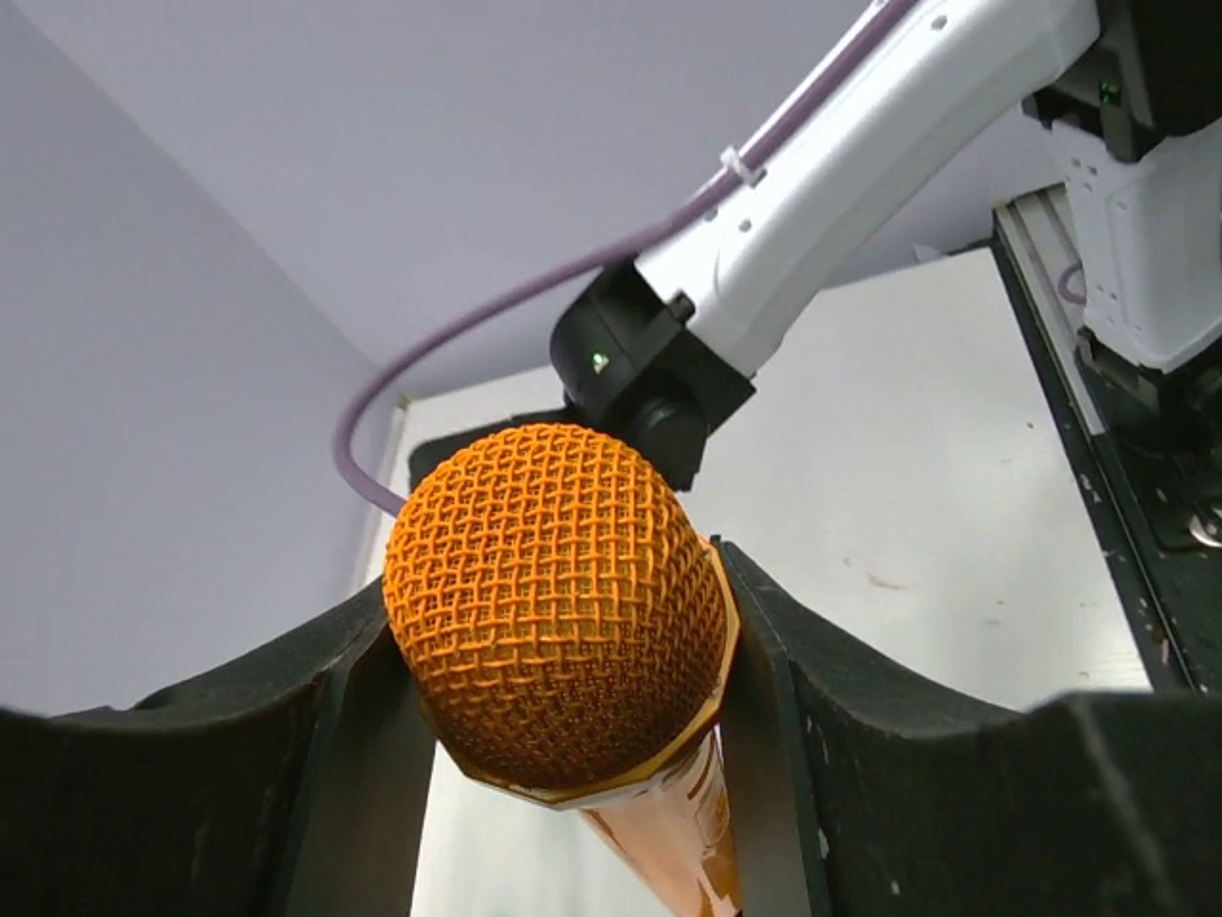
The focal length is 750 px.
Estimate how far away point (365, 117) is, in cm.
70.8
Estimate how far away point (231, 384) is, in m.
0.757
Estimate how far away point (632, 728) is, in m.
0.105
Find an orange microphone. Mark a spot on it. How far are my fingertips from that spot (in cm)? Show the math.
Where the fingertips would meet: at (583, 562), depth ~ 14.9 cm
Orange microphone: at (562, 612), depth ~ 9.7 cm
Forward = object depth - fingertip depth = 9.7 - 14.9 = -5.2 cm
Right of the fingertips ~ -0.1 cm
Down from the fingertips ~ 0.0 cm
Total distance = sqrt(forward**2 + right**2 + down**2) = sqrt((-5.2)**2 + (-0.1)**2 + 0.0**2) = 5.2 cm
